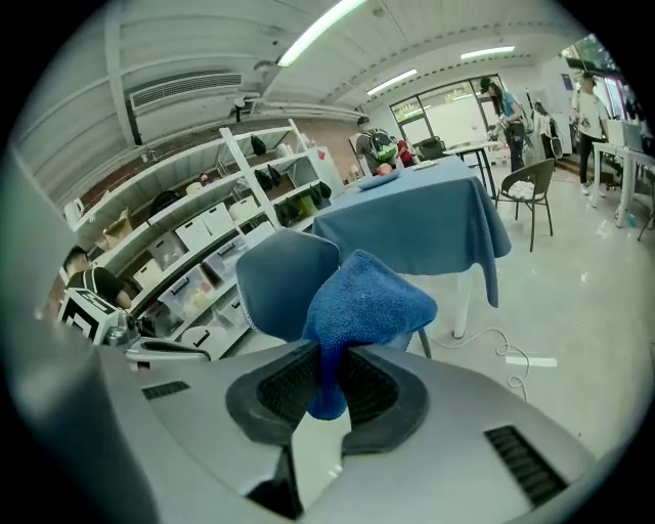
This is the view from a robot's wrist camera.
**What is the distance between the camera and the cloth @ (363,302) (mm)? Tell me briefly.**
Roughly 110 mm.

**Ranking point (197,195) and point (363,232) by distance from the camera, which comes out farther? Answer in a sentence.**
Point (197,195) is further.

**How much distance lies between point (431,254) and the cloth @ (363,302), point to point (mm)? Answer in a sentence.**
It comes to 485 mm.

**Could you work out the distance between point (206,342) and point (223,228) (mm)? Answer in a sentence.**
They're about 1045 mm apart.

